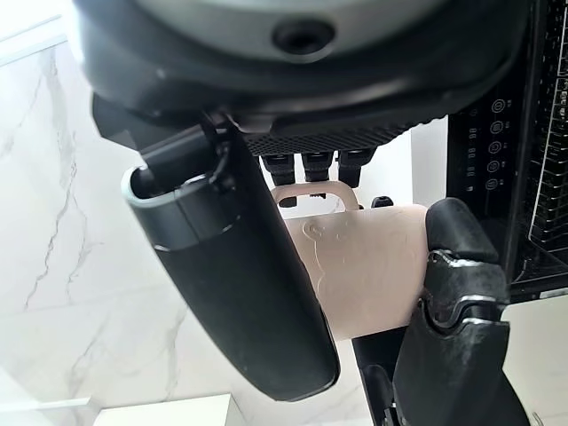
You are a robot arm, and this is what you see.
Seen from the camera, of the surface at (327, 359) and the surface at (532, 258) the further one is the surface at (532, 258).
From the lens, the surface at (491, 284) is about 12 centimeters away.
The surface at (269, 242) has a depth from the camera of 8 centimeters.
The camera sees the surface at (548, 249) at a depth of 40 centimeters.
The surface at (335, 353) lies at roughly 10 centimeters from the camera.
The distance separating the surface at (327, 359) and the surface at (491, 284) is roughly 8 centimeters.
The distance between the lens and the surface at (195, 168) is 7 centimeters.
